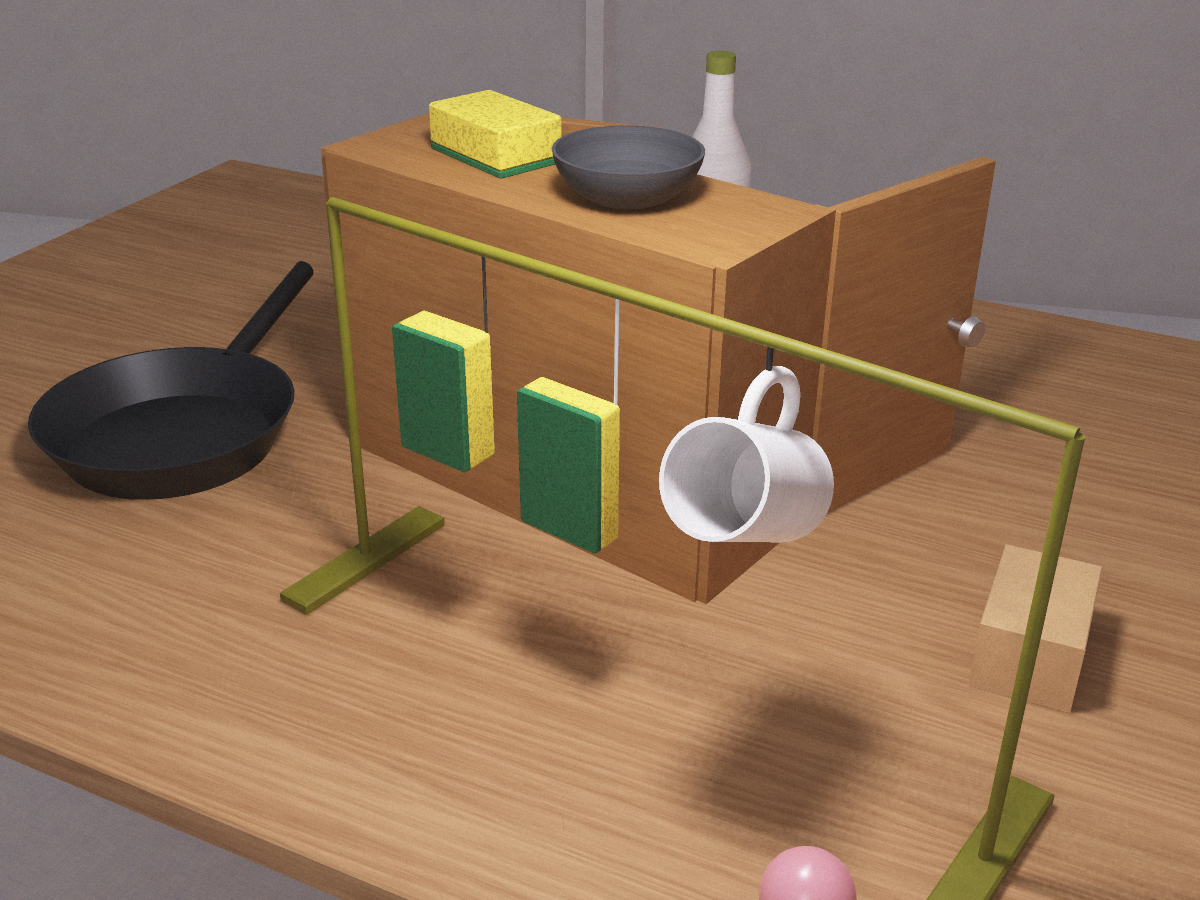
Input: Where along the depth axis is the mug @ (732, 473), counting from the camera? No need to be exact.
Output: 87 cm
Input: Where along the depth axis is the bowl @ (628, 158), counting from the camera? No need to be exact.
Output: 109 cm
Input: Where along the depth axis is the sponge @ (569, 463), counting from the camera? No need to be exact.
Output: 90 cm
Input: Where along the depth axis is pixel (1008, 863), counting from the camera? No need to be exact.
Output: 84 cm
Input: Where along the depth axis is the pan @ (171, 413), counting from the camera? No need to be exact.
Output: 134 cm
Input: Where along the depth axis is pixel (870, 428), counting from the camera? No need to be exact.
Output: 119 cm
